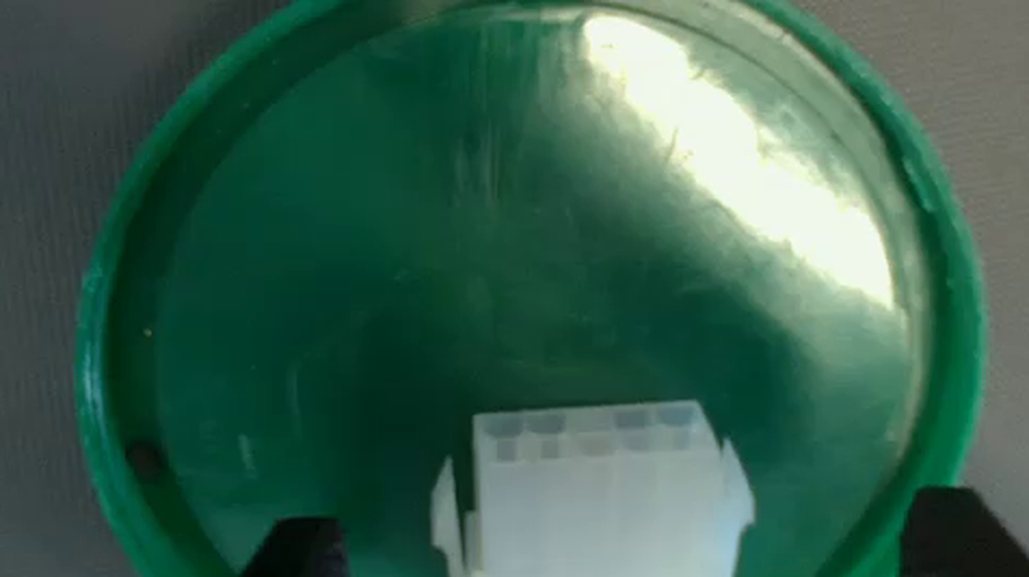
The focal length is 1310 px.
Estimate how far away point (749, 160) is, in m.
0.13
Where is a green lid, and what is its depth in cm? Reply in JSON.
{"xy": [517, 171], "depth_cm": 12.4}
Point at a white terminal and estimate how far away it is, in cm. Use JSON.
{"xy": [593, 571], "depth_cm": 12.2}
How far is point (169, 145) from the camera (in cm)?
11.9
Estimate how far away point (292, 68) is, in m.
0.12
